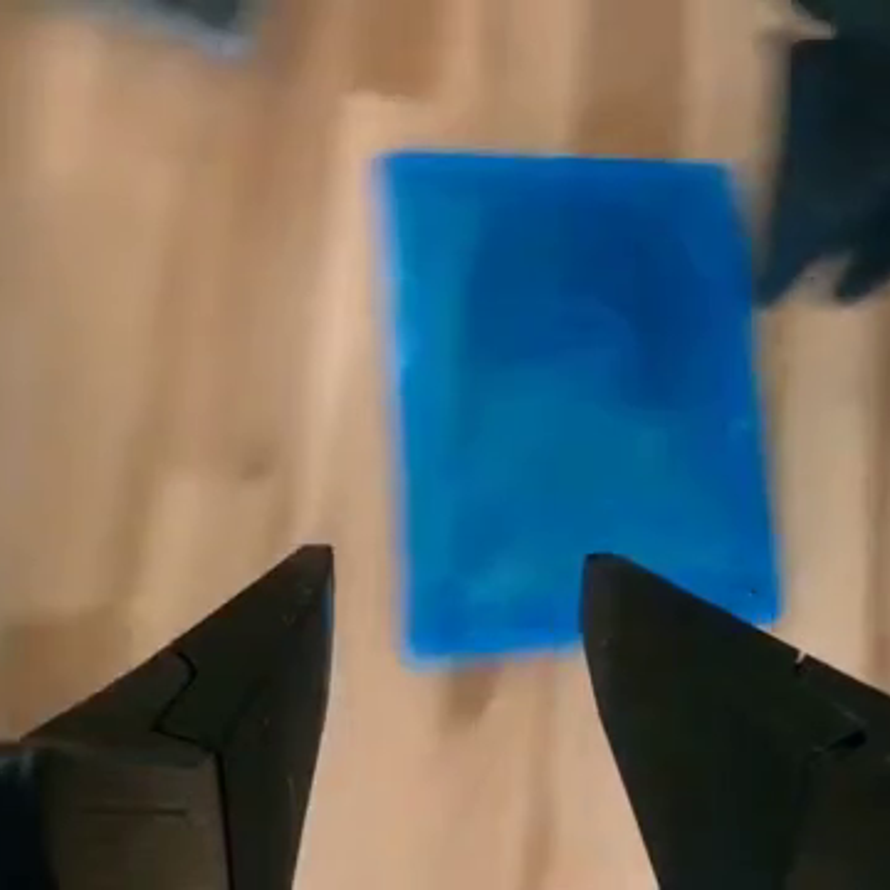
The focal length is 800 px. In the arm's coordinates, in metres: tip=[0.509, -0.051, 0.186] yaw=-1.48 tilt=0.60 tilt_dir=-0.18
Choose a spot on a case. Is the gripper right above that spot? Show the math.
Case: at (574, 399)
Going straight down, the gripper lands at: (342, 619)
Gap right in the image ≈ 0.085 m
Gap up in the image ≈ 0.081 m
Image right, in the arm's axes = (cos(yaw), sin(yaw)) = (cos(-1.48), sin(-1.48)) = (0.091, -0.996)
Image up, in the arm's axes = (-sin(yaw), cos(yaw)) = (0.996, 0.091)
Move = gap right × image right + gap up × image up = 0.085 × (0.091, -0.996) + 0.081 × (0.996, 0.091) = (0.088, -0.077) m
Target = tip + move = (0.509, -0.051) + (0.088, -0.077) = (0.597, -0.128) m
Length of the move = √(0.088² + (-0.077)²) = 0.117 m
Lined up (within 0.02 m)? 0.117 ≥ 0.02, so no
